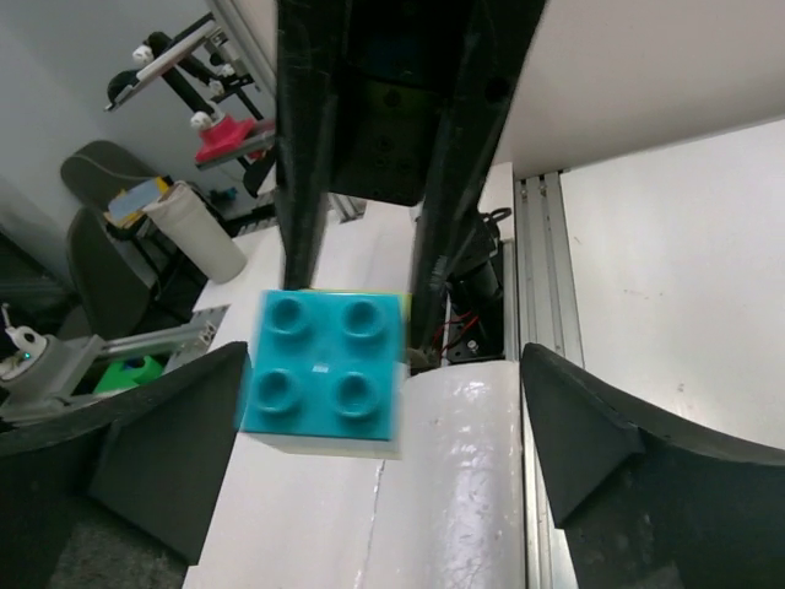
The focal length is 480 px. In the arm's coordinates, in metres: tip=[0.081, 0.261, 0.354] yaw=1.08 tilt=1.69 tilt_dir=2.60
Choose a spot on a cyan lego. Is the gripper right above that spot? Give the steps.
Cyan lego: at (323, 377)
Going straight down, the gripper lands: below the picture
Offset right in the picture ≈ 0.005 m
Offset up in the picture ≈ -0.037 m (as if seen from straight overhead; perspective puts the point's pixel above the landing spot)
Picture right, in the arm's axes = (cos(yaw), sin(yaw)) = (cos(1.08), sin(1.08)) = (0.471, 0.882)
Picture up, in the arm's axes = (-sin(yaw), cos(yaw)) = (-0.882, 0.471)
Move = offset right · picture right + offset up · picture up = 0.005 · (0.471, 0.882) + (-0.037) · (-0.882, 0.471) = (0.035, -0.013) m
New position = tip + move = (0.081, 0.261) + (0.035, -0.013) = (0.116, 0.248) m
Distance to move = √(0.035² + (-0.013)²) = 0.037 m
Lined up (within 0.02 m)? 0.037 ≥ 0.02, so no
